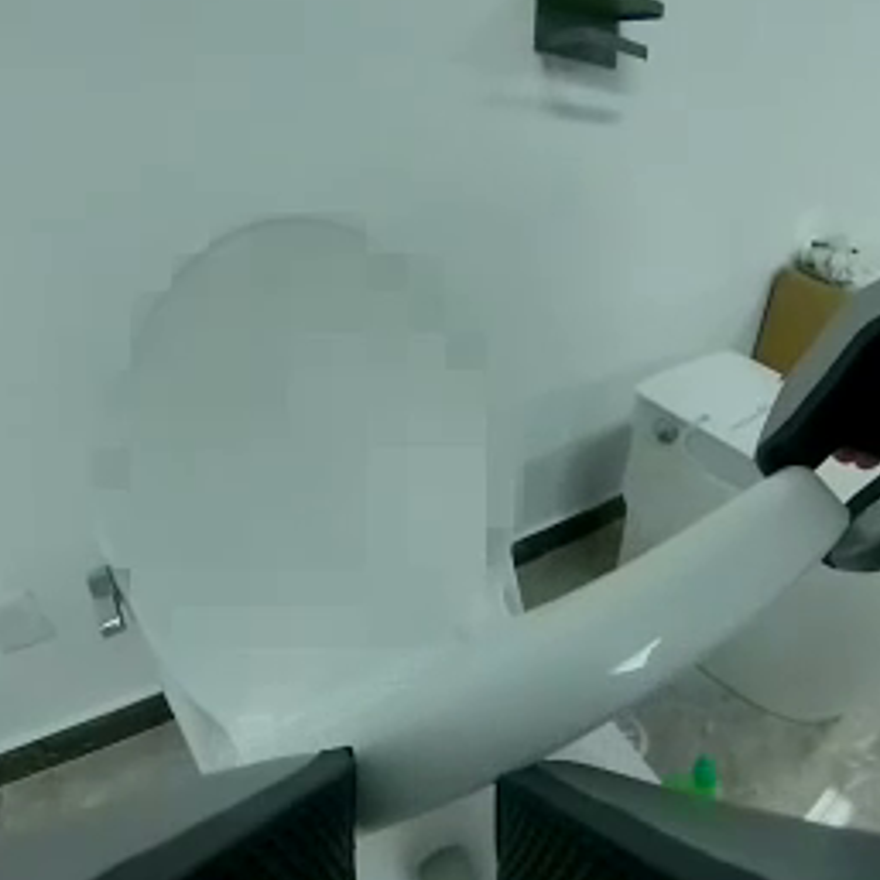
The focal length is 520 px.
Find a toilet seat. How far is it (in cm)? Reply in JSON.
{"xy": [655, 594], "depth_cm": 11.7}
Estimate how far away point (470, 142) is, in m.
0.624
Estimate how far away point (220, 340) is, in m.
0.336
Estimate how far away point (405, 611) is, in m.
0.501
